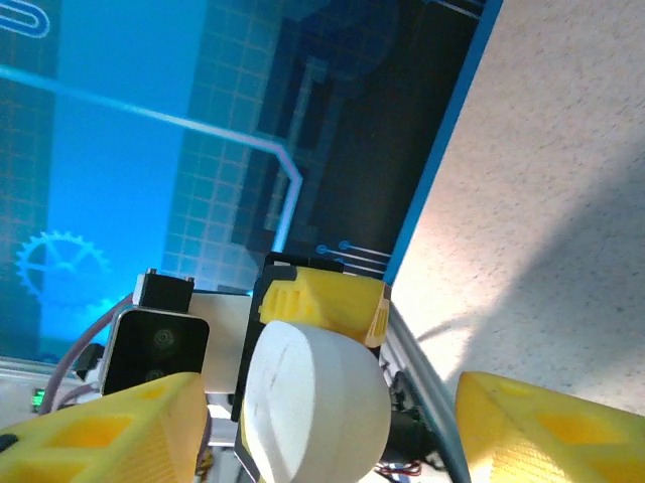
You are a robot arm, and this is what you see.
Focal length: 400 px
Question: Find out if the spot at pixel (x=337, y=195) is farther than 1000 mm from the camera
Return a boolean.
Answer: false

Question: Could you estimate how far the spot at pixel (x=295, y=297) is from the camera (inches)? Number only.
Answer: 5.8

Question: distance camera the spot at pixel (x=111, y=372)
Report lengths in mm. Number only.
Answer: 166

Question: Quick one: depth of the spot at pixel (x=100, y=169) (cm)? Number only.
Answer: 63.9

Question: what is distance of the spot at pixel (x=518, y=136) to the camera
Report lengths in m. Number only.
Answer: 0.460

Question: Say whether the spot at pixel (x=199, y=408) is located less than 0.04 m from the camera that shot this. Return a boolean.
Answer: false

